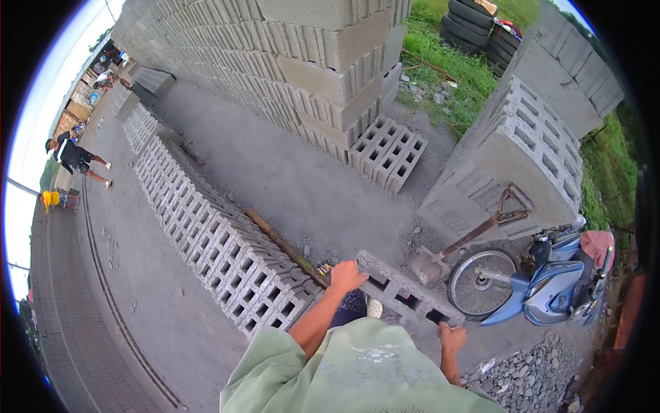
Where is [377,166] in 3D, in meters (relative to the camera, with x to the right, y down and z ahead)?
(0.301, -0.317, 1.246)

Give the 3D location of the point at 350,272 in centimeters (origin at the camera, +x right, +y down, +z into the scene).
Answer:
(6.0, 14.6, 55.8)

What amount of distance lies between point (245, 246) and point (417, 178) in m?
1.198

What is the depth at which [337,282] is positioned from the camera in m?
0.543

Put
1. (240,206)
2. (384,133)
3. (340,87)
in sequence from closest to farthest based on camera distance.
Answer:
(340,87), (384,133), (240,206)

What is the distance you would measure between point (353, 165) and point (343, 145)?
25.2 centimetres

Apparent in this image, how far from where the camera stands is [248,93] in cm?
135.1

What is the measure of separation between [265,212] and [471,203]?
1.321m

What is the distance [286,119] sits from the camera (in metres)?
1.430

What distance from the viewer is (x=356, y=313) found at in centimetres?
70.5

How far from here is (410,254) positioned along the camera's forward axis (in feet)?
4.231

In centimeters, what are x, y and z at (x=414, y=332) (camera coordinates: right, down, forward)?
(57.0, 75.7, 117.1)

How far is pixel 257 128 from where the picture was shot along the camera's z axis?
5.648ft

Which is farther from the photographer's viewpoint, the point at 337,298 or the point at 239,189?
the point at 239,189

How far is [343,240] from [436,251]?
0.631 m

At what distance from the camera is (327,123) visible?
109.3 centimetres

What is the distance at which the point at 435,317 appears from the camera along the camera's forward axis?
0.600m

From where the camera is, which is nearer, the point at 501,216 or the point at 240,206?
the point at 501,216

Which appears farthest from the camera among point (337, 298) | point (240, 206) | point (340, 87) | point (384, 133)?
point (240, 206)

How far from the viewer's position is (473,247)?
1.257 metres

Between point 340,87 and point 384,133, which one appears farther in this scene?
point 384,133

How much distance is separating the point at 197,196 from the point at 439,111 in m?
1.943

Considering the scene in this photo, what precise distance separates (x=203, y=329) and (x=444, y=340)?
175.9 cm
